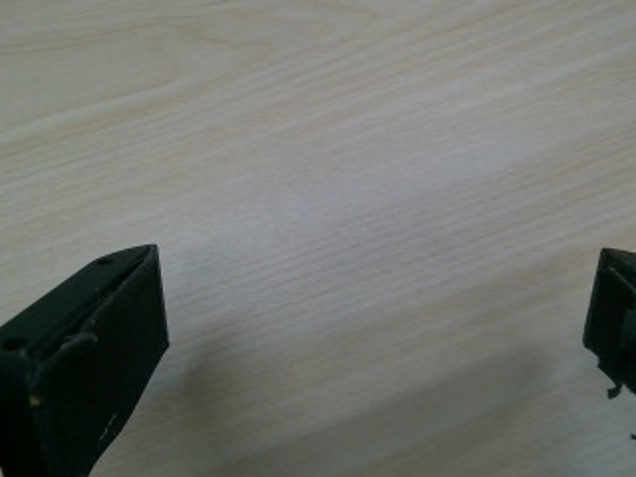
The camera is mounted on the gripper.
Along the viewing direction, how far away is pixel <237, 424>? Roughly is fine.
4 inches
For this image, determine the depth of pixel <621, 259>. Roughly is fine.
3 inches
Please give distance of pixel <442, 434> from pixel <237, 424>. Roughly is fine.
2 inches
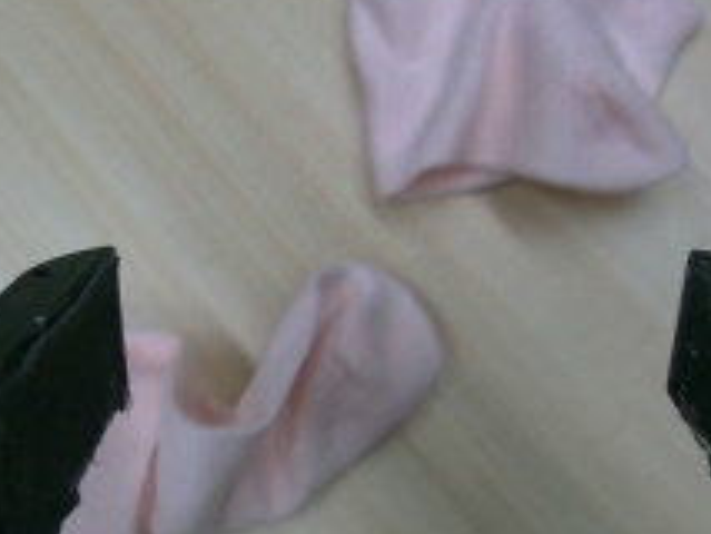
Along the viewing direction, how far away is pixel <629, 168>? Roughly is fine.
7 inches
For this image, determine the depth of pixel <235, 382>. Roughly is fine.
7 inches
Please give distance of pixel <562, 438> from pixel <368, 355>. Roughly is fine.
2 inches
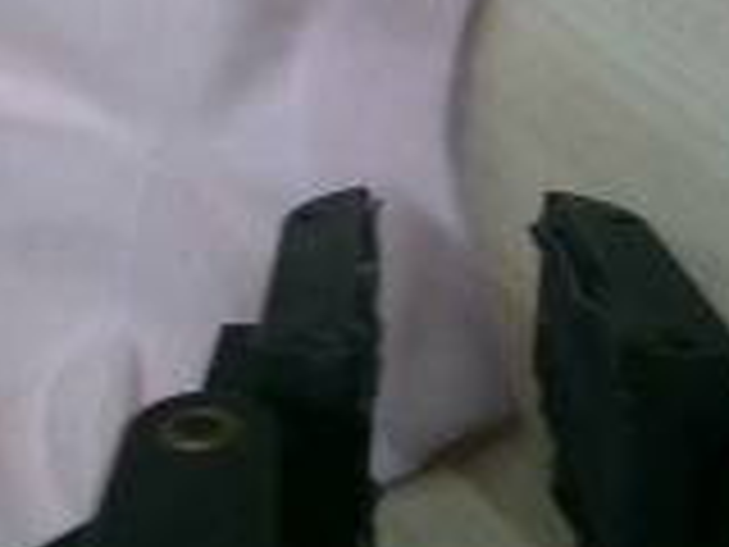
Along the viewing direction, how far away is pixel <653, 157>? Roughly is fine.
5 inches
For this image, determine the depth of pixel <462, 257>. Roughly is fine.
4 inches
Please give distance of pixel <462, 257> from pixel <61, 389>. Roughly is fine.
2 inches
